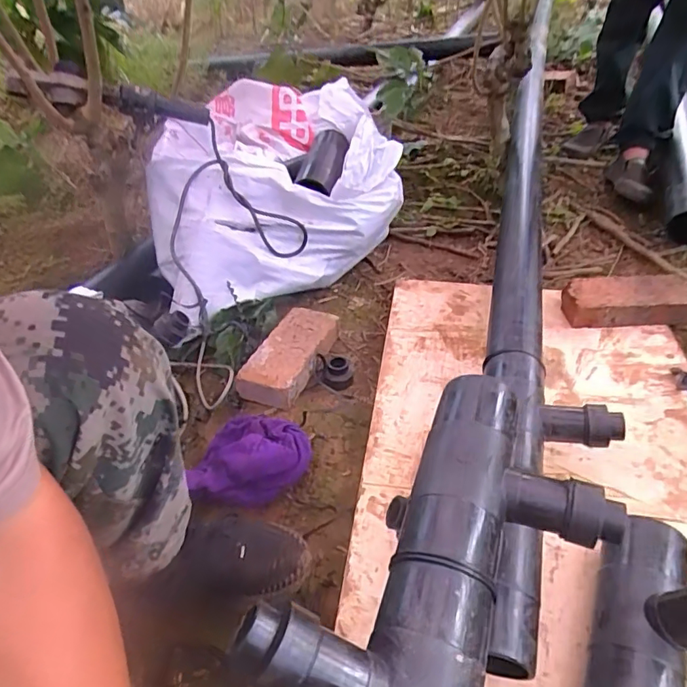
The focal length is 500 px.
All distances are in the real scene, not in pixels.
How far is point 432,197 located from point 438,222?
154 mm

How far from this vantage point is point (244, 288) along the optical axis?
1.018m

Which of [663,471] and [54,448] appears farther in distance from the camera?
[663,471]

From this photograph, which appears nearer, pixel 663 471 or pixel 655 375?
pixel 663 471

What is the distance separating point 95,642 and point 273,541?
0.371 m

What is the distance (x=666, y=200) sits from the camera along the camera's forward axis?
1299 mm

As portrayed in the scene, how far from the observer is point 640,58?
6.453 feet

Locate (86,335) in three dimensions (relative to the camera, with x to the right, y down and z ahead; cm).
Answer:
(-17.0, -0.5, 33.1)

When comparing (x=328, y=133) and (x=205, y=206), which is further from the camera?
(x=328, y=133)

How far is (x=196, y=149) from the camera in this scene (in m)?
1.173

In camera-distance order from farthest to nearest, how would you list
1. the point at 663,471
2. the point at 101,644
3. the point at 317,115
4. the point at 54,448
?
the point at 317,115
the point at 663,471
the point at 54,448
the point at 101,644

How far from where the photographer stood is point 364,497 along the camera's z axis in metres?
0.741

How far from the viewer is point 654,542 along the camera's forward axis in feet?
1.863

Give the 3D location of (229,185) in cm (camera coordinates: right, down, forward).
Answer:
(-23.3, -32.2, 102.5)

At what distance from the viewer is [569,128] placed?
6.805 ft

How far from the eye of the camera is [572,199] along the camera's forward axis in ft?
5.069

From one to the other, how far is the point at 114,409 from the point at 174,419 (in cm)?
7.4

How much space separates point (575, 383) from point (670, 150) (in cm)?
96.5

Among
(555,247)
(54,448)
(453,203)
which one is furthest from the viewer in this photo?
(453,203)

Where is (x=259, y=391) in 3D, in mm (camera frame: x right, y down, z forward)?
(-149, 86, 895)

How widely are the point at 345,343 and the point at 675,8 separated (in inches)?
66.11

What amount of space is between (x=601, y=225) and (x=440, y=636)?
49.89 inches

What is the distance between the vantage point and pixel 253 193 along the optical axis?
1.029 meters
